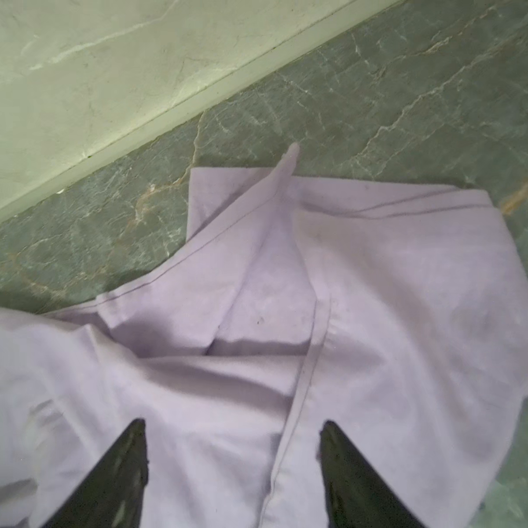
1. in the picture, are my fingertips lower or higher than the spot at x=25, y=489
higher
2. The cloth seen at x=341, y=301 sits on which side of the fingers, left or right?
right
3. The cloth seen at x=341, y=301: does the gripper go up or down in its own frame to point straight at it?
down
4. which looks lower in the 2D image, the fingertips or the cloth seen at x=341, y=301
the fingertips
